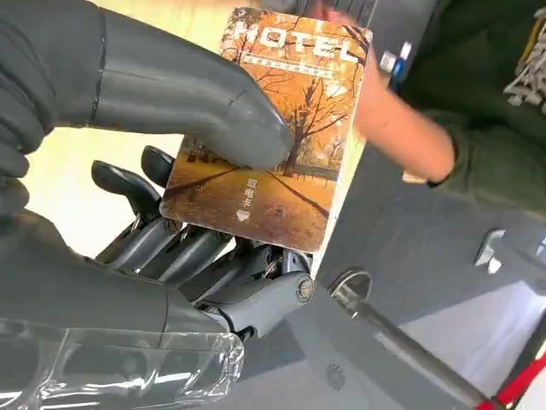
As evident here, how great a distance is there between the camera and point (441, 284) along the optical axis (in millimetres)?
2812

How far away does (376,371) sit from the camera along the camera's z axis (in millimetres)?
1217

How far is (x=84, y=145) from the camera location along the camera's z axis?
1.019 ft

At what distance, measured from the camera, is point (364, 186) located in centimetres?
176.9

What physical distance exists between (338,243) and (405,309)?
3.762ft

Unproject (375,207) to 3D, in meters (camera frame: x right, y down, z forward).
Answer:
(0.534, 0.016, 1.900)

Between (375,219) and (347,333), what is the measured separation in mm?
736

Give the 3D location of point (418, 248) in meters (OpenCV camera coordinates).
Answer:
(0.946, 0.286, 2.366)

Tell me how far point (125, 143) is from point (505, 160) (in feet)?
1.610

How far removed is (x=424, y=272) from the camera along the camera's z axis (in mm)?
2554

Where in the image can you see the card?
(314, 155)

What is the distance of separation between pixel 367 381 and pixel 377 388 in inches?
1.61

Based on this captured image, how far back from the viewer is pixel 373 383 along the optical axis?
1167 millimetres

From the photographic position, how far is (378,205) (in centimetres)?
190.5

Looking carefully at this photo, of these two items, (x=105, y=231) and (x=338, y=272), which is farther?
(x=338, y=272)
